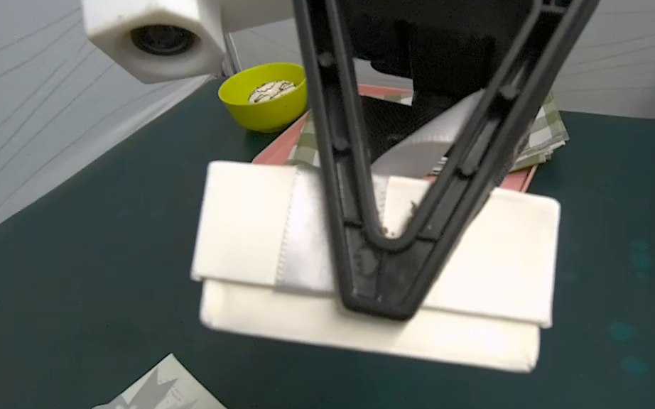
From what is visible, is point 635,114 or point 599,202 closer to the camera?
point 599,202

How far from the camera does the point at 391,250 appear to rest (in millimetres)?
91

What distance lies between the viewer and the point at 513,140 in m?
0.09

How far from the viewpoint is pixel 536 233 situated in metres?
0.09

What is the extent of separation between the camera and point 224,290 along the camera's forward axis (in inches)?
4.23

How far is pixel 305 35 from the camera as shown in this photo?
0.341 feet

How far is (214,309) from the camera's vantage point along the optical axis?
10.5 centimetres

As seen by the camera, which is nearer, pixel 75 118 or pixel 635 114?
pixel 635 114

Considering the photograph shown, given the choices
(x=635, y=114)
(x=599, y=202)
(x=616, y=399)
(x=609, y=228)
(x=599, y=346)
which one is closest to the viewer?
(x=616, y=399)

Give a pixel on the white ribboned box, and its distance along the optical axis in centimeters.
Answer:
(478, 276), 9.1 centimeters

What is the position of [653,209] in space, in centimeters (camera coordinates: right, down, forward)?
(29.8, 0.3, 39.1)

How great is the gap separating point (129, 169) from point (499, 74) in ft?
2.06

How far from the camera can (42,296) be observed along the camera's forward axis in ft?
1.62

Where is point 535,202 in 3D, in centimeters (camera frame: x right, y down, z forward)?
(4.2, -0.1, 9.1)

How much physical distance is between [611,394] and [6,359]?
0.47 metres

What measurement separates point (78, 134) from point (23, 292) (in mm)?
251

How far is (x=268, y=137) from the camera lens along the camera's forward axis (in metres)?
0.64
